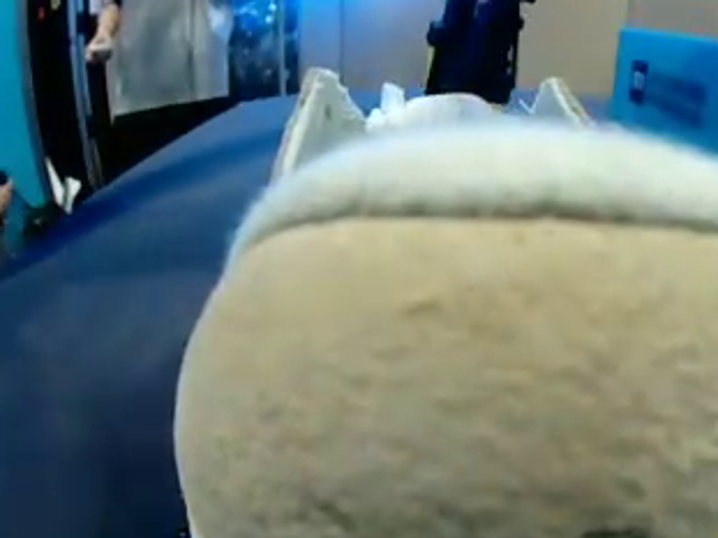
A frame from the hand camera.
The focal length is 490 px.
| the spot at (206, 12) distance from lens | 1.3 metres. |
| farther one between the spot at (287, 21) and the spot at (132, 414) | The spot at (287, 21). |
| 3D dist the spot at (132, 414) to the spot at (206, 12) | 1.4 metres. |
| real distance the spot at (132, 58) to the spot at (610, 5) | 1.9 metres. |
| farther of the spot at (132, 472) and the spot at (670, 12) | The spot at (670, 12). |
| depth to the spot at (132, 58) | 1.2 metres. |
